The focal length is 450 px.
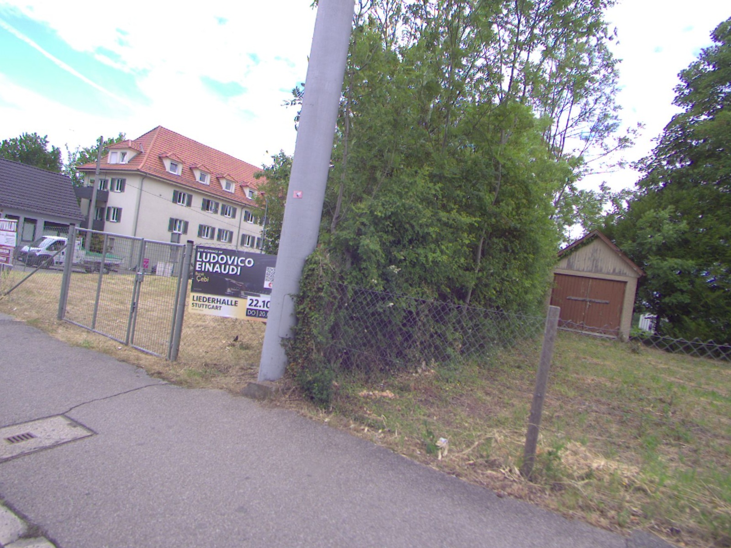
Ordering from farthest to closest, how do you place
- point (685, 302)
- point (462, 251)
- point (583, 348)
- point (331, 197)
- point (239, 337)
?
point (685, 302) → point (583, 348) → point (239, 337) → point (462, 251) → point (331, 197)

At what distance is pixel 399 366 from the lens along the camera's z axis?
20.2ft

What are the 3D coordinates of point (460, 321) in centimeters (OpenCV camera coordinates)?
(160, 78, 766)

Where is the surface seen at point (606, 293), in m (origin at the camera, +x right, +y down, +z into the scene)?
(8.92, 0.71, 16.94)

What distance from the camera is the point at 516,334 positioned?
9.78m

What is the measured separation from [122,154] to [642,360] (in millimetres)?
48738

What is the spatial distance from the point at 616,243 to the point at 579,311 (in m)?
2.83

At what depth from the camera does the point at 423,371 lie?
21.6 feet

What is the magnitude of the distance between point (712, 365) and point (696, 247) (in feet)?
13.1

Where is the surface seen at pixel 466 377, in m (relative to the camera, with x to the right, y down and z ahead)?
(1.46, 1.45, 6.55)

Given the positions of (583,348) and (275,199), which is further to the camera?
(275,199)

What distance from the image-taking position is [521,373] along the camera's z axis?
7536 millimetres

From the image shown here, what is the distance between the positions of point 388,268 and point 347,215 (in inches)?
32.9

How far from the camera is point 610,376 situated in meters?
8.35

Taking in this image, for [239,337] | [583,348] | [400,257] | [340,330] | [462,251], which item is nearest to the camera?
[340,330]

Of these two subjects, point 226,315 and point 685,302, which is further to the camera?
point 685,302

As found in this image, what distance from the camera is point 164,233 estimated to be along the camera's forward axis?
46.0 m

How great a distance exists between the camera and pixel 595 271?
17112 mm

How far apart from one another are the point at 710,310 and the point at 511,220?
43.6ft

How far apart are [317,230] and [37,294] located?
29.8ft

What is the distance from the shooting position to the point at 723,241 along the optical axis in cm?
1535

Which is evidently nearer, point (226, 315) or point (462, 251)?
point (226, 315)

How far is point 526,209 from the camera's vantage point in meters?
8.03
